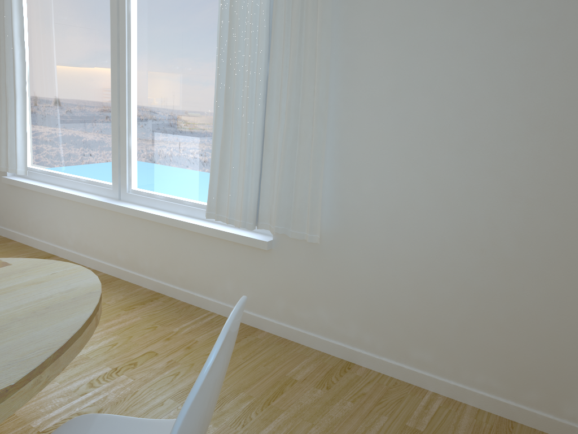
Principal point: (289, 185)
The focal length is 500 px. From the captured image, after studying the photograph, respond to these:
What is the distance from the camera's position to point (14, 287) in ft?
4.92

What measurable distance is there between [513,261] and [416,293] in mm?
464

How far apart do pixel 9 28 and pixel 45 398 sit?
2891 mm

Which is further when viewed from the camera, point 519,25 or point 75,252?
point 75,252

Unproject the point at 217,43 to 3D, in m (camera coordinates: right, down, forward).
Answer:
(-0.40, -0.79, 2.78)

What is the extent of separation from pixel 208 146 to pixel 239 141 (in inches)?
17.4

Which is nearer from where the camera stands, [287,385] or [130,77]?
[287,385]

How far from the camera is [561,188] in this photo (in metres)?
1.96

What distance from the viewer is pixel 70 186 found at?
3.84m

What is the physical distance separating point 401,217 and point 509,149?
0.56 m

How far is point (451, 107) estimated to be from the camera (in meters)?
2.16

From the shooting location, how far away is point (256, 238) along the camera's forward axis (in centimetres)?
278

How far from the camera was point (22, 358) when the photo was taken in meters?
1.12

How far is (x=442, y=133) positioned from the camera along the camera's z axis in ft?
7.19

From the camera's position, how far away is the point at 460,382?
7.49 feet

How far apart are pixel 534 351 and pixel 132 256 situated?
2.51 m

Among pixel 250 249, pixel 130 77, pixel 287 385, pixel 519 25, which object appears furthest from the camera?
pixel 130 77

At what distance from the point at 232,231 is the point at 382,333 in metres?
1.00

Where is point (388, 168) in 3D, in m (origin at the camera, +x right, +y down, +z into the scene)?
(0.47, -0.08, 2.35)

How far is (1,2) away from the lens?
3794 millimetres

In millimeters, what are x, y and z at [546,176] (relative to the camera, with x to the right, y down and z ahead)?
(1025, -35, 1987)

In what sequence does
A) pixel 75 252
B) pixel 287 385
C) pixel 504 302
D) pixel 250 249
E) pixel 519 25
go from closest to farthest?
pixel 519 25 → pixel 504 302 → pixel 287 385 → pixel 250 249 → pixel 75 252
